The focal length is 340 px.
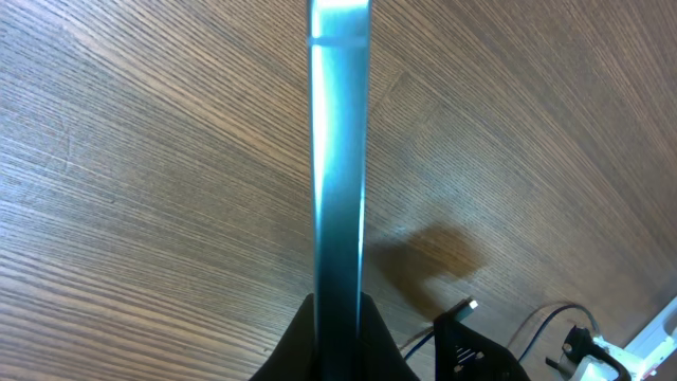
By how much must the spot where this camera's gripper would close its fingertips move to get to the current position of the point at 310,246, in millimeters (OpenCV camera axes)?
(-21, 7, 164)

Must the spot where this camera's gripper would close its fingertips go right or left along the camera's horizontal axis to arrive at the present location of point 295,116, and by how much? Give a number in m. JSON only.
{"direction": "left", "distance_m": 0.027}

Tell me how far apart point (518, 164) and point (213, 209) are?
0.248 meters

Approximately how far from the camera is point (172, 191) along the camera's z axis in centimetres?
21.4

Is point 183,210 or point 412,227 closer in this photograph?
point 183,210

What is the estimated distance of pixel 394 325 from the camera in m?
0.319

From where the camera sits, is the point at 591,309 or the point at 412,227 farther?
the point at 591,309

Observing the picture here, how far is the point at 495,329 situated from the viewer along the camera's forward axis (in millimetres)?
369

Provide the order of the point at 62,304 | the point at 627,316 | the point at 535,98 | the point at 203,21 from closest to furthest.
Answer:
the point at 203,21
the point at 62,304
the point at 535,98
the point at 627,316

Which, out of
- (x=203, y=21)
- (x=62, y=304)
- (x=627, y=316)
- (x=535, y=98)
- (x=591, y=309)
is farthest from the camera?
(x=627, y=316)

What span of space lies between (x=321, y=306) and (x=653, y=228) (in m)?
0.484

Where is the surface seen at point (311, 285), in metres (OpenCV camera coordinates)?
(-0.022, 0.074, 0.273)

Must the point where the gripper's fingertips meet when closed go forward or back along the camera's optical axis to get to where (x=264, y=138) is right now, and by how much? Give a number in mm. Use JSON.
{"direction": "forward", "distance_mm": 124}

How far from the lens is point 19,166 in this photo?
18.5cm

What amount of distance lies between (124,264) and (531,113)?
32.0 cm

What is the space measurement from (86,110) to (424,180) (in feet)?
0.734

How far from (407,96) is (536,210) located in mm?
179

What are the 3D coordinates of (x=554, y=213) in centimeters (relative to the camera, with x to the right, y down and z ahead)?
(20.8, 2.1, 32.8)

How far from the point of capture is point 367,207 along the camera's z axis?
0.855ft

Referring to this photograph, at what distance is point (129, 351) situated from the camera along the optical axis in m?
0.247

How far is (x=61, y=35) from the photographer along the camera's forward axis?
0.170 meters

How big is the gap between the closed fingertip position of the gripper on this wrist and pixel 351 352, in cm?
2.4

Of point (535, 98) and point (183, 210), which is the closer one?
point (183, 210)

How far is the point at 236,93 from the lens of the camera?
20.5 cm

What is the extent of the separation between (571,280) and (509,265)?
104 millimetres

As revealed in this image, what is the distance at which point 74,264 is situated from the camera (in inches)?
8.36

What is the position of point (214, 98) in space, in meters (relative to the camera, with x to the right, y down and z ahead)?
(-0.074, -0.055, 0.202)
